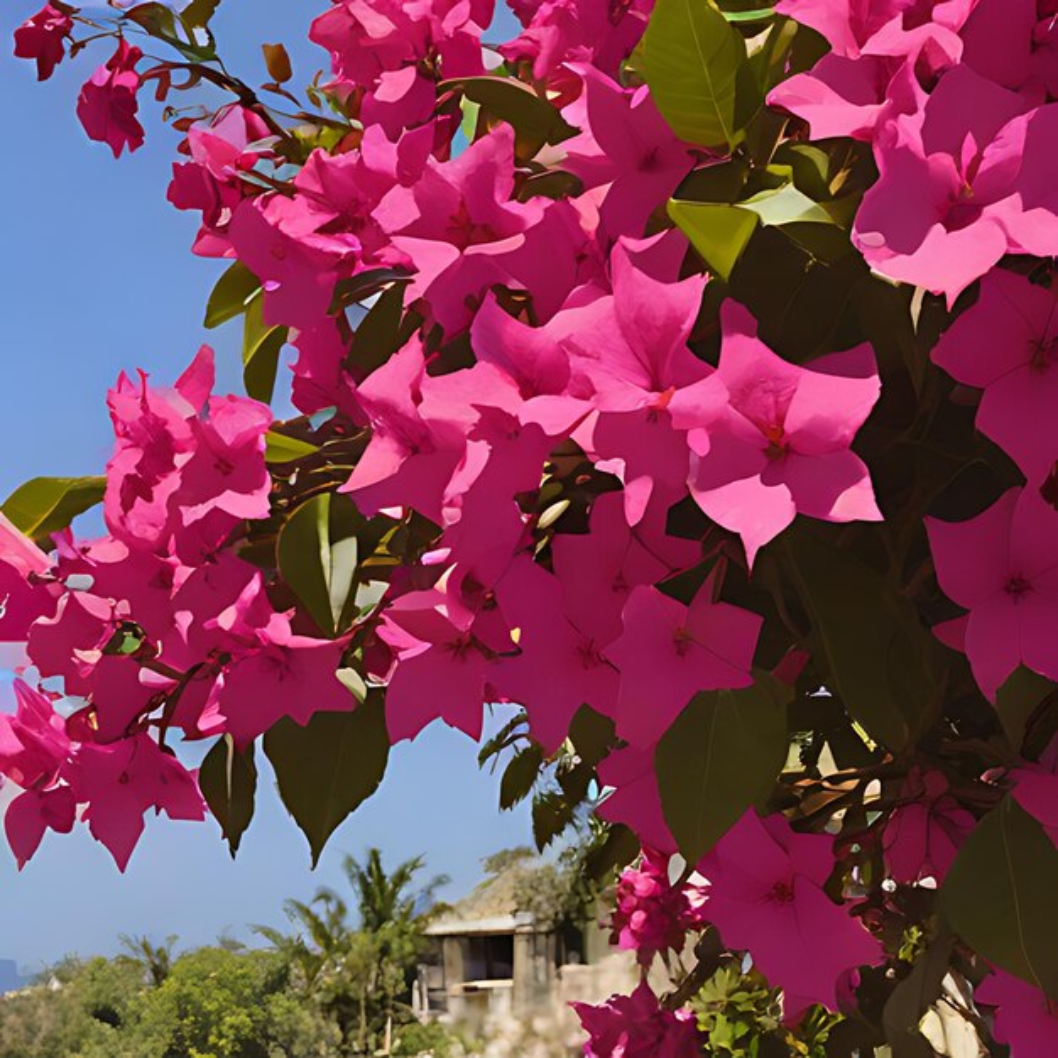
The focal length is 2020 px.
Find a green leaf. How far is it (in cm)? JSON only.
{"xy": [866, 639], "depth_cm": 47.3}
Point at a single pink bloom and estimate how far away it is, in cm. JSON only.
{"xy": [783, 436], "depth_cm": 43.9}
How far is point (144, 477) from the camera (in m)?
0.50
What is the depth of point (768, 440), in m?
0.44
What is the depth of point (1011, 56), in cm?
47.0
